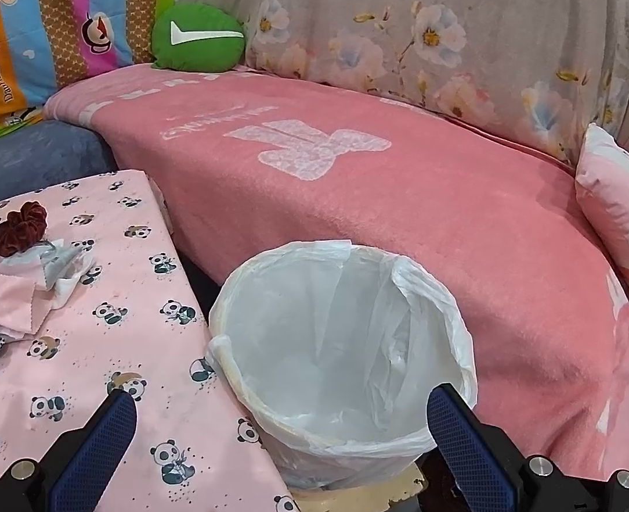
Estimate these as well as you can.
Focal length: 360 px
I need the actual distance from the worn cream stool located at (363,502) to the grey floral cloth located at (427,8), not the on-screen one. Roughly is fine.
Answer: I get 42 inches.
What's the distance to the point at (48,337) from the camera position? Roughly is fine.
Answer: The point at (48,337) sits about 10 inches away.
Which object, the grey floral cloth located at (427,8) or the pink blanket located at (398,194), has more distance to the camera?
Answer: The more distant is the grey floral cloth.
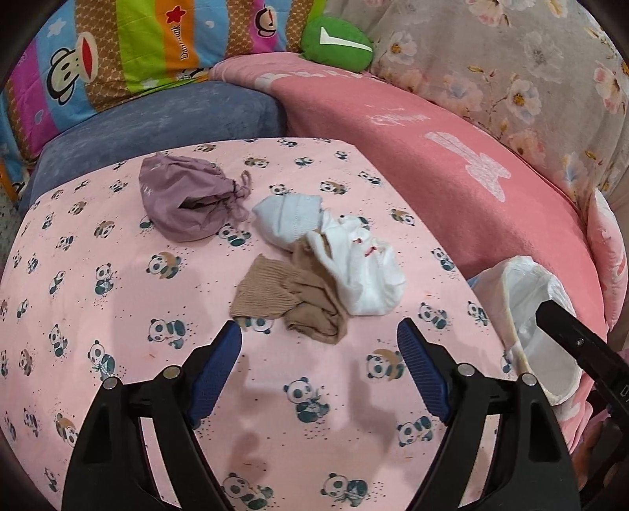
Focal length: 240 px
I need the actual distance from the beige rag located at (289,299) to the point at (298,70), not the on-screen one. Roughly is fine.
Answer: I get 31 inches.
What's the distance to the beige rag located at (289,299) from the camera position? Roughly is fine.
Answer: The beige rag located at (289,299) sits about 7 inches away.
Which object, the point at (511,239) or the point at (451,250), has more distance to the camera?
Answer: The more distant is the point at (451,250).
